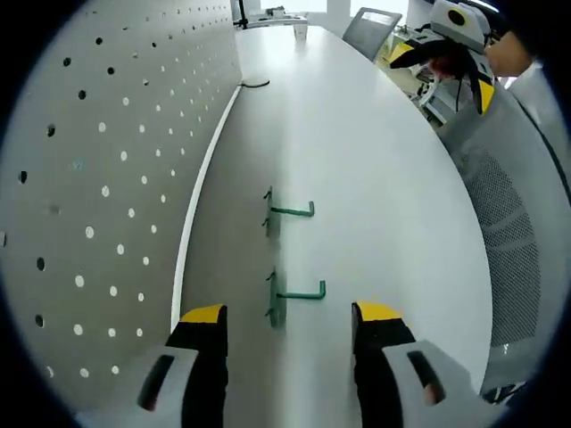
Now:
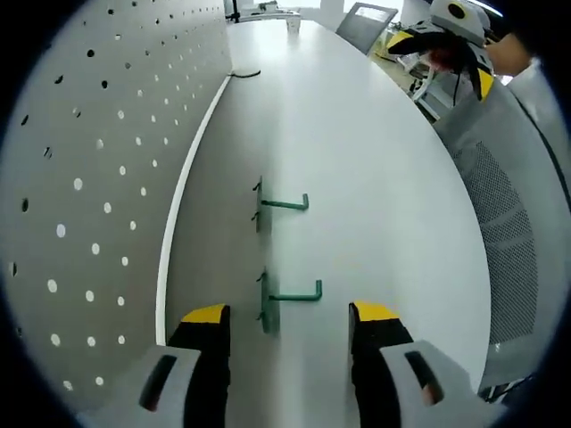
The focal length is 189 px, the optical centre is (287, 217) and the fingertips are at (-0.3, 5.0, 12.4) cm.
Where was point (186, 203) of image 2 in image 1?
[200, 210]
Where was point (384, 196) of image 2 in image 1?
[386, 202]
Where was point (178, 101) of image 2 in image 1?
[193, 113]
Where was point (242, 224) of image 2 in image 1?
[251, 229]
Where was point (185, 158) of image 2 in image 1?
[199, 168]
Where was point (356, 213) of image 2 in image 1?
[359, 218]
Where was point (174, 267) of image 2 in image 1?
[190, 268]
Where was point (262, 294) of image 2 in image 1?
[271, 292]
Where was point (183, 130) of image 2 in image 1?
[197, 141]
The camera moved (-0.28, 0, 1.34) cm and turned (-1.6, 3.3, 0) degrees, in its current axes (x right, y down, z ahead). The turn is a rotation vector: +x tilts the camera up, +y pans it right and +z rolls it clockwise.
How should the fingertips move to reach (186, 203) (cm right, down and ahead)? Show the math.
In image 1: (200, 210)
Lens distortion: small
Corrected for the turn = (200, 210) rotated by (1.6, -3.3, 0) degrees = (186, 204)
Shift in y = 204 - 203 = 1 px, too small to triangulate
Estimated depth ≈ 15.6 cm
Right of the camera ≈ -9.4 cm
Down from the camera ≈ -1.3 cm
From the fingertips = (right, down, depth) - fingertips = (-9.4, -1.3, 15.6) - (-0.3, 5.0, 12.4) = (-9.1, -6.3, 3.2) cm
Is that point where the fingertips would close? no
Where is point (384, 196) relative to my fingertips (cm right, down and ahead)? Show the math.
In image 1: (386, 202)
Lens distortion: small
Corrected for the turn = (386, 202) rotated by (1.6, -3.3, 0) degrees = (373, 197)
Shift in x = 373 - 384 = -11 px
Pixels from centre = 373 - 287 = 86 px
Depth = (focal length * move right - pixels from centre * move ahead) / shift = (189 * (-0.28) - 86 * 1.34) / (-11) = (-52.92 - 115.24) / (-11) = -168.16 / (-11) = 15.3 cm
Right of the camera ≈ 8.6 cm
Down from the camera ≈ -1.9 cm
From the fingertips = (right, down, depth) - fingertips = (8.6, -1.9, 15.3) - (-0.3, 5.0, 12.4) = (8.9, -6.9, 2.9) cm
Is that point where the fingertips would close? no
